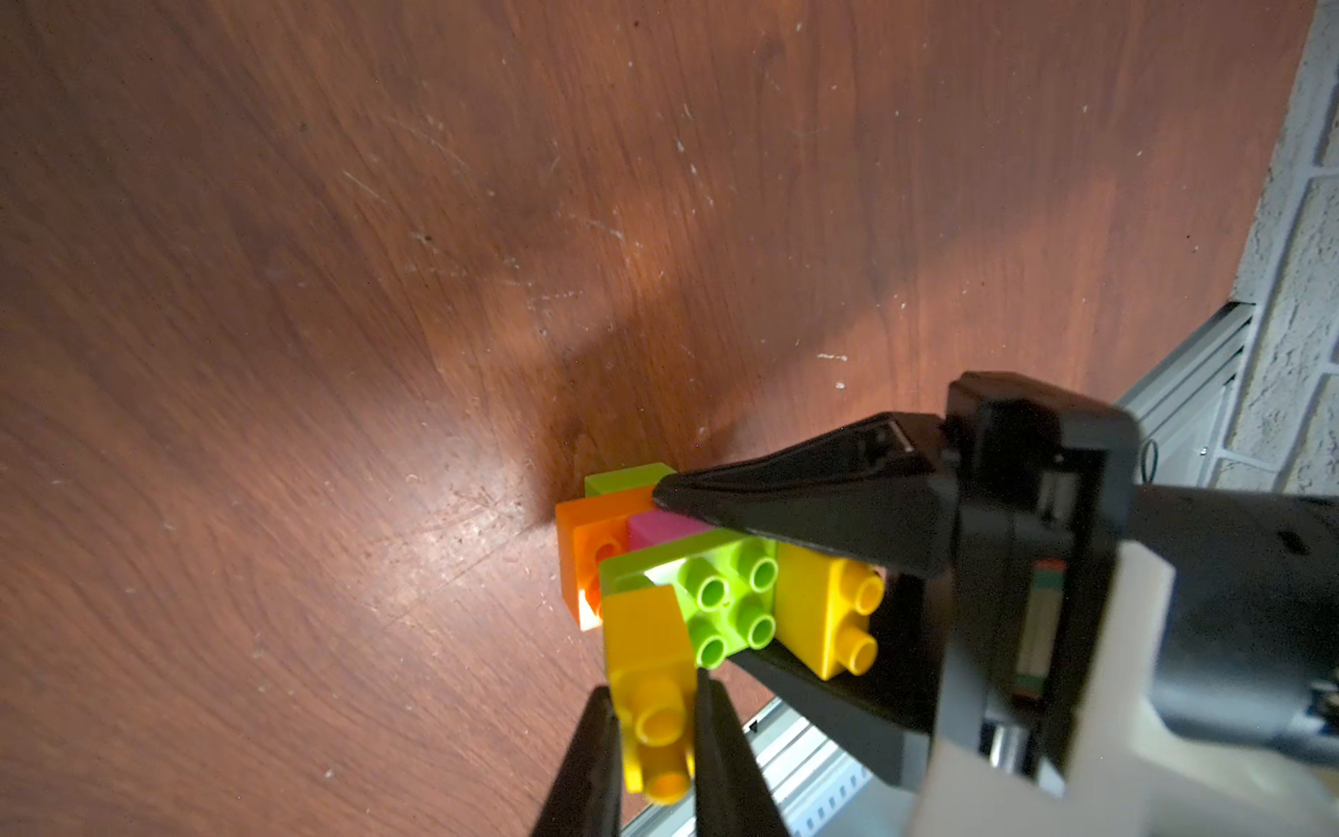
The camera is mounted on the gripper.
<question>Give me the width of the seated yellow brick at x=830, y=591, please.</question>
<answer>Close to 1.0 inches.</answer>
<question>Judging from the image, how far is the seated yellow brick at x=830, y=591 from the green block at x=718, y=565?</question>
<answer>About 1.2 inches, straight-line.</answer>
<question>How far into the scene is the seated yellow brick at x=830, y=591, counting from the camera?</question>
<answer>Around 4.8 inches.</answer>
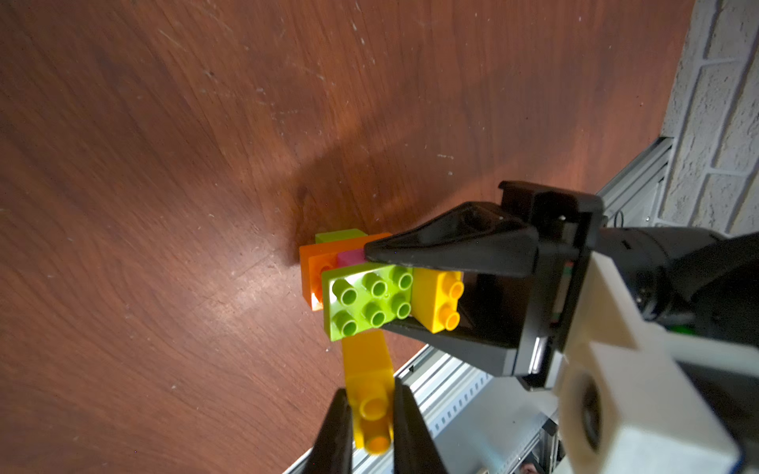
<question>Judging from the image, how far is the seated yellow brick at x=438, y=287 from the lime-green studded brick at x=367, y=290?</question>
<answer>About 1.5 inches, straight-line.</answer>
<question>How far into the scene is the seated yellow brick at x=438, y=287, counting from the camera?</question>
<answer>Around 5.4 inches.</answer>
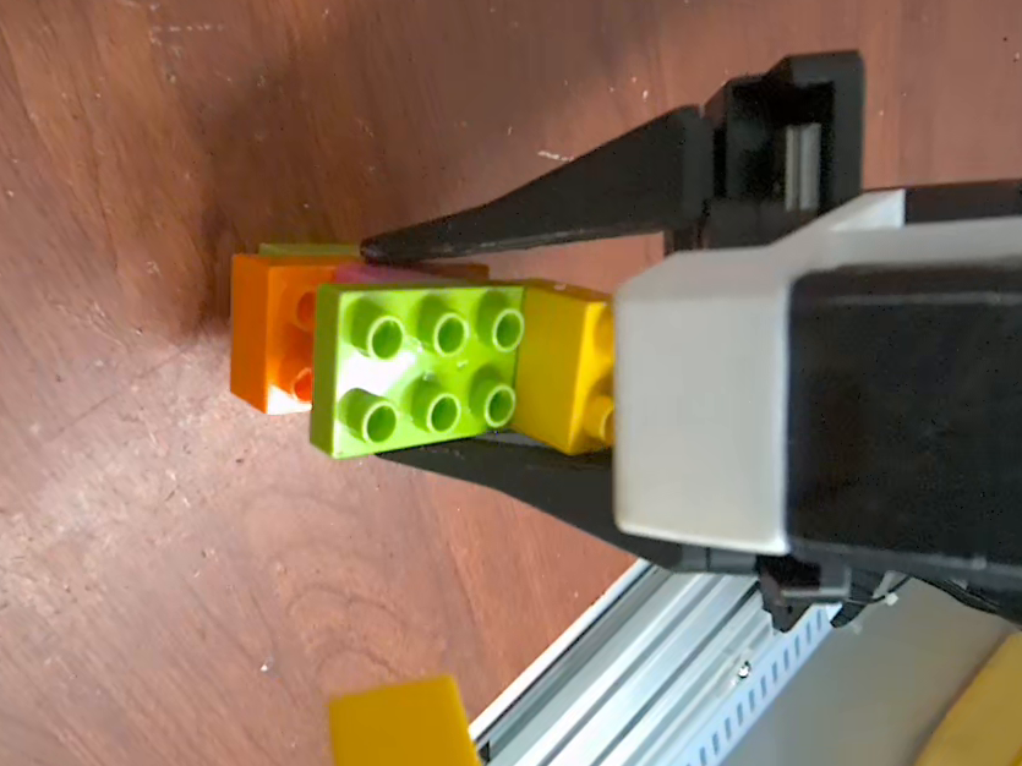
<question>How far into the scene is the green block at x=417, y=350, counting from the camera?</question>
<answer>Around 6.8 inches.</answer>
